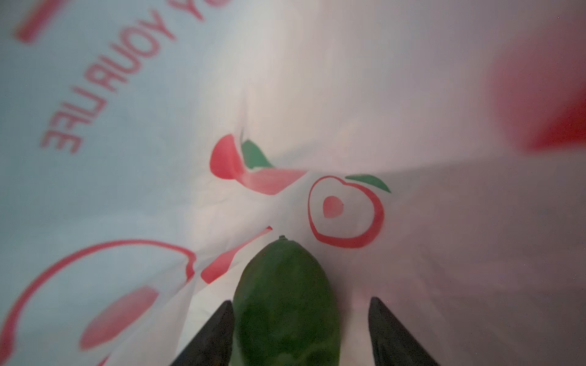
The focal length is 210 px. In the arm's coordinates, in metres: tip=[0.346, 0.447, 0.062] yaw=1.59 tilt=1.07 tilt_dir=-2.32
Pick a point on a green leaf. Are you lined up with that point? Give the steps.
Green leaf: pixel (365, 178)
Where the gripper would land if lowered straight down: (295, 305)
Offset right in the image: about 0.009 m
Offset up in the image: about 0.061 m
Image right, in the arm's axes = (cos(yaw), sin(yaw)) = (cos(1.59), sin(1.59)) = (-0.019, 1.000)
Image up, in the arm's axes = (-sin(yaw), cos(yaw)) = (-1.000, -0.019)
Move = offset right * image right + offset up * image up = 0.009 * (-0.019, 1.000) + 0.061 * (-1.000, -0.019) = (-0.061, 0.008) m
New position = tip + move = (0.346, 0.447) + (-0.061, 0.008) = (0.285, 0.455) m
Length of the move = sqrt((-0.061)^2 + 0.008^2) = 0.062 m
Lined up (within 0.02 m)? 0.062 >= 0.02, so no
